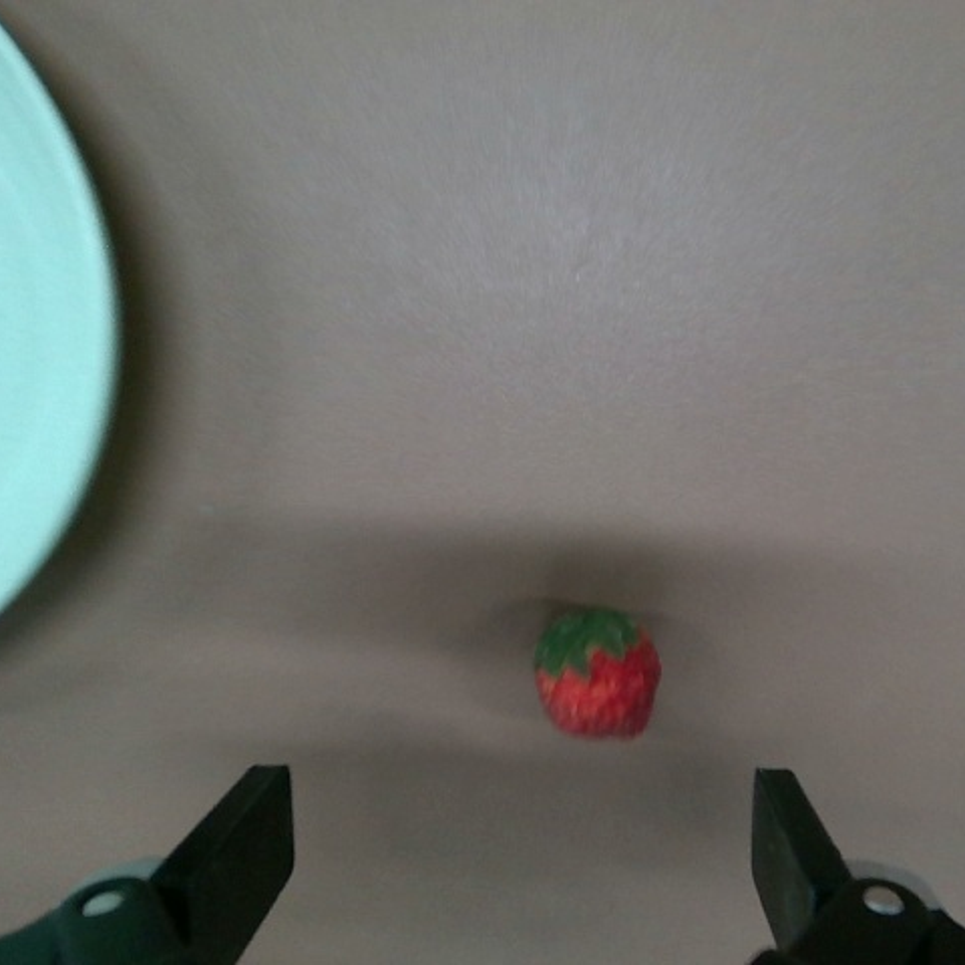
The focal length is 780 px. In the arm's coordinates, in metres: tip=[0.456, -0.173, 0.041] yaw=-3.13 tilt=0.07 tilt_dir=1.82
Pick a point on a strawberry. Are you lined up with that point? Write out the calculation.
Strawberry: pixel (598, 674)
Where the gripper would land: (532, 687)
Offset right in the image ≈ 0.017 m
Offset up in the image ≈ 0.015 m
Image right, in the arm's axes = (cos(yaw), sin(yaw)) = (cos(-3.13), sin(-3.13)) = (-1.000, -0.012)
Image up, in the arm's axes = (-sin(yaw), cos(yaw)) = (0.012, -1.000)
Move = offset right × image right + offset up × image up = 0.017 × (-1.000, -0.012) + 0.015 × (0.012, -1.000) = (-0.017, -0.015) m
Goal = tip + move = (0.456, -0.173) + (-0.017, -0.015) = (0.439, -0.188) m
Length of the move = √((-0.017)² + (-0.015)²) = 0.023 m
Lined up (within 0.02 m)? 0.023 ≥ 0.02, so no
